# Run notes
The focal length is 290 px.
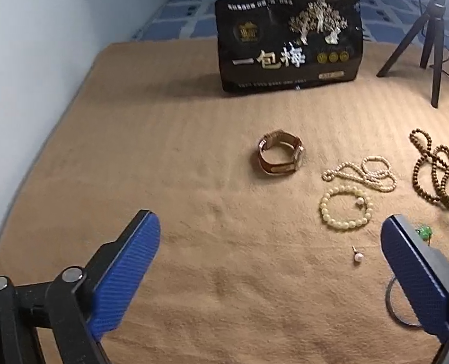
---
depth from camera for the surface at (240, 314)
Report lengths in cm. 25.4
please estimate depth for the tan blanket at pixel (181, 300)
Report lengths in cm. 26.7
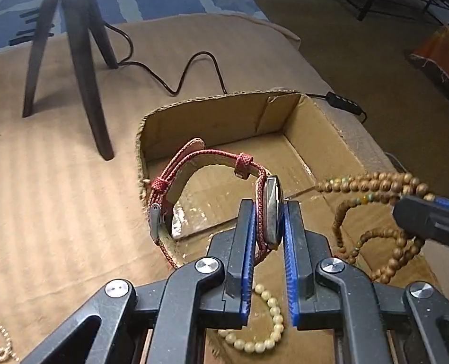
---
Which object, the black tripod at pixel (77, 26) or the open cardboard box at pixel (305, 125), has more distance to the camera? open cardboard box
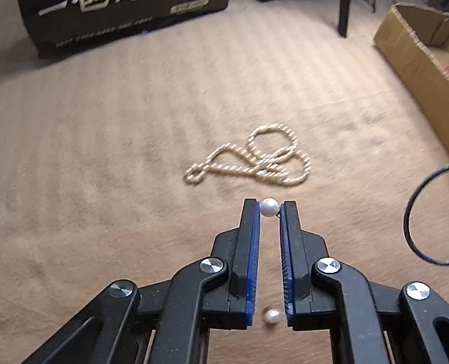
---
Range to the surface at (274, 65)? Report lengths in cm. 27.0
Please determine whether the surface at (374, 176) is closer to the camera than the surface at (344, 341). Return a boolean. false
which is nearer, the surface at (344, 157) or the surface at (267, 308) surface at (267, 308)
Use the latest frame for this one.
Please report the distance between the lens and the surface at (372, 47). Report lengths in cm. 30.9
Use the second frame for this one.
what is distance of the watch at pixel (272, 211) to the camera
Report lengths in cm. 11.1
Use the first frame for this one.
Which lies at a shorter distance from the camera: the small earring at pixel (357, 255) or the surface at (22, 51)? small earring at pixel (357, 255)
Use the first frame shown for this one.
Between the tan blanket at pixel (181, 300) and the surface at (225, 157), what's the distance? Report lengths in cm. 18.4
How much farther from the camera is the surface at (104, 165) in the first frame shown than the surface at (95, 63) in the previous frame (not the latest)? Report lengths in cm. 5.3
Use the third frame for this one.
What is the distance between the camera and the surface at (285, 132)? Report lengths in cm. 23.4
